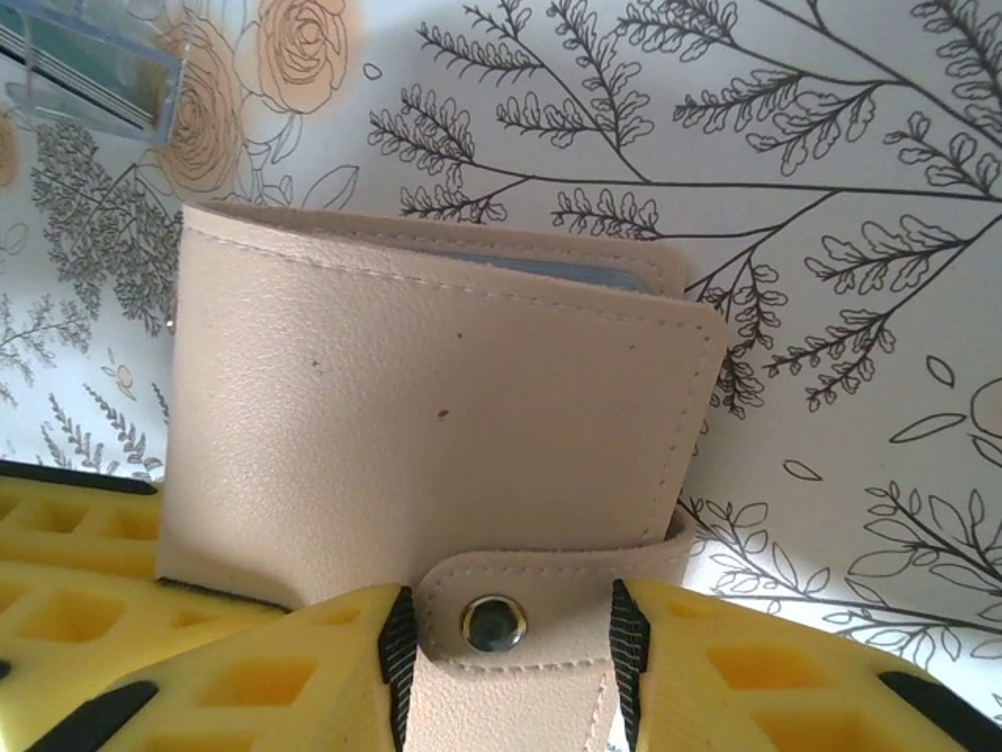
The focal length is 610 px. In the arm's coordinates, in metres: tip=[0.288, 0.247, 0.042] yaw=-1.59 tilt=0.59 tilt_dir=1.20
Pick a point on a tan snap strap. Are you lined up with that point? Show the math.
Tan snap strap: pixel (567, 613)
Spot straight below the gripper: (513, 608)
Offset right in the picture ≈ 0.008 m
Offset up in the picture ≈ 0.000 m
Picture right, in the arm's axes = (cos(yaw), sin(yaw)) = (cos(-1.59), sin(-1.59)) = (-0.019, -1.000)
Picture up, in the arm's axes = (-sin(yaw), cos(yaw)) = (1.000, -0.019)
Move = offset right × picture right + offset up × picture up = 0.008 × (-0.019, -1.000) + 0.000 × (1.000, -0.019) = (0.000, -0.008) m
Target = tip + move = (0.288, 0.247) + (0.000, -0.008) = (0.288, 0.239) m
Length of the move = √(0.000² + (-0.008)²) = 0.008 m
Lined up (within 0.02 m)? 0.008 < 0.02, so yes
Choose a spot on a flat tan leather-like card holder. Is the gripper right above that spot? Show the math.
Flat tan leather-like card holder: pixel (421, 425)
Spot straight below the gripper: (513, 608)
Offset right in the picture ≈ -0.011 m
Offset up in the picture ≈ 0.030 m
Picture right, in the arm's axes = (cos(yaw), sin(yaw)) = (cos(-1.59), sin(-1.59)) = (-0.019, -1.000)
Picture up, in the arm's axes = (-sin(yaw), cos(yaw)) = (1.000, -0.019)
Move = offset right × picture right + offset up × picture up = -0.011 × (-0.019, -1.000) + 0.030 × (1.000, -0.019) = (0.030, 0.010) m
Target = tip + move = (0.288, 0.247) + (0.030, 0.010) = (0.318, 0.257) m
Length of the move = √(0.030² + 0.010²) = 0.032 m
Lined up (within 0.02 m)? 0.032 ≥ 0.02, so no
